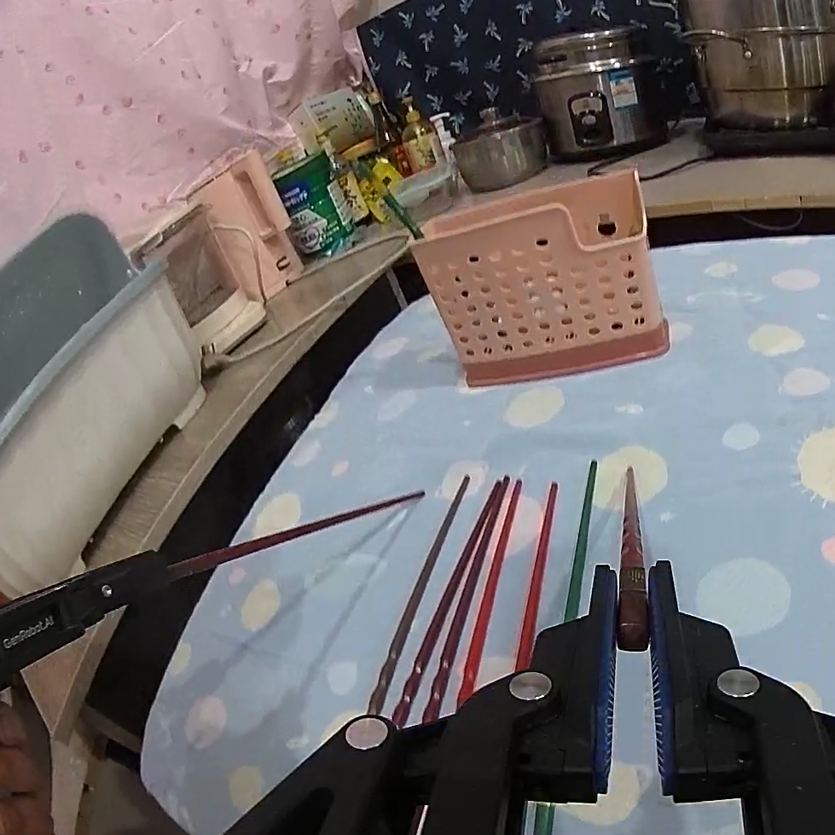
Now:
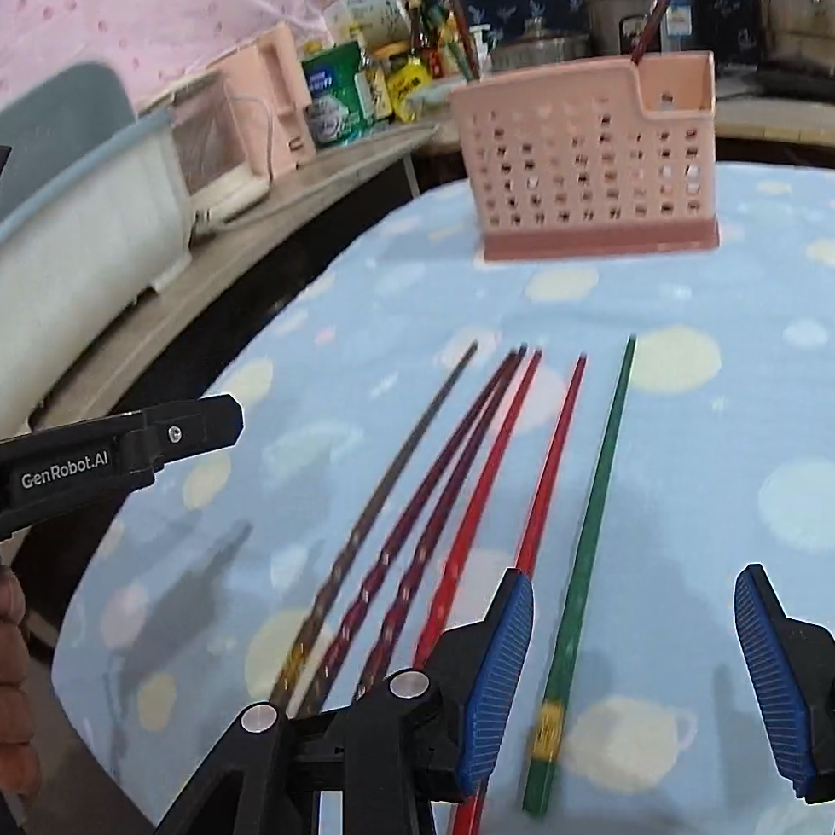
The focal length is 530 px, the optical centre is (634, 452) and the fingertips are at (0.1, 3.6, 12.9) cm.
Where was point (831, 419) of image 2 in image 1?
[759, 518]
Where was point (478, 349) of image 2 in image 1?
[470, 481]
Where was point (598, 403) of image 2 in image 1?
[568, 525]
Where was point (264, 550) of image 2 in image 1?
[320, 664]
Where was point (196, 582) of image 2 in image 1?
[265, 692]
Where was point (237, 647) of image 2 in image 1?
[310, 742]
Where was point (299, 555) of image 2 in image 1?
[350, 668]
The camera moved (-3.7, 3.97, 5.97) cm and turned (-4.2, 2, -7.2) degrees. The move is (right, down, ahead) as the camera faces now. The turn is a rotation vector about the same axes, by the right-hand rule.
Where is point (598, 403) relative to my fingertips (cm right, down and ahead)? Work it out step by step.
In image 1: (568, 525)
Lens distortion: small
Without the rotation = (568, 525) rotated by (4.2, -2, 7.2) degrees = (543, 476)
Disparity in y = 476 - 403 = 73 px
Pixels from centre = 476 - 452 = 24 px
Depth = (focal length * move down - pixels from centre * move ahead) / disparity = (530 * 3.97 - 24 * 5.97) / 73 = (2104.1 - 143.28) / 73 = 1960.82 / 73 = 26.9 cm
Right of the camera = (x - centre x) * depth / focal length = (598 - 634) * 26.9 / 530 = -1.8 cm
Down from the camera = (y - centre y) * depth / focal length = (403 - 452) * 26.9 / 530 = -2.5 cm
From the fingertips = (right, down, depth) - fingertips = (-1.8, -2.5, 26.9) - (0.1, 3.6, 12.9) = (-1.9, -6.1, 14.0) cm
Would the fingertips close on that exact spot? no
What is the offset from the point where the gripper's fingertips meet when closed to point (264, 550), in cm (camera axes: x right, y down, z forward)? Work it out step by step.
In image 1: (320, 664)
Lens distortion: too large to triangulate
Estimated depth ≈ 21.8 cm
Right of the camera ≈ -18.8 cm
Down from the camera ≈ 5.0 cm
From the fingertips = (right, down, depth) - fingertips = (-18.8, 5.0, 21.8) - (0.1, 3.6, 12.9) = (-18.9, 1.4, 8.9) cm
Would the fingertips close on that exact spot? no
